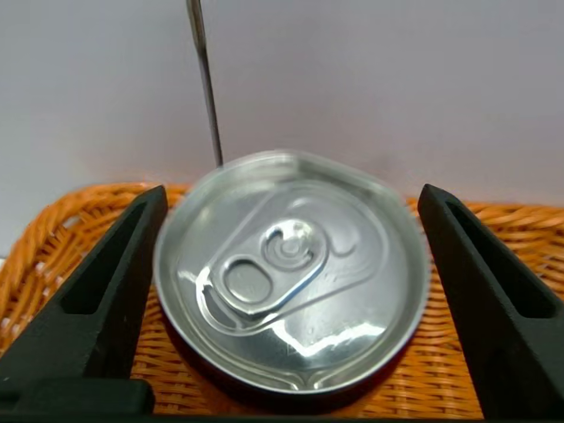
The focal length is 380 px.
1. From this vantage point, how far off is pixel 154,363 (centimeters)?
~20.8 cm
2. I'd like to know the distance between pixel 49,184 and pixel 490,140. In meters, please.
~0.221 m
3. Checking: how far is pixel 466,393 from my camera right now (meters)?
~0.205 m
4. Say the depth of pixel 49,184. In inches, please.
~8.0 in
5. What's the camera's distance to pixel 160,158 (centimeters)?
~18.3 cm
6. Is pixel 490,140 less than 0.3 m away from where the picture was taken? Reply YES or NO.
YES
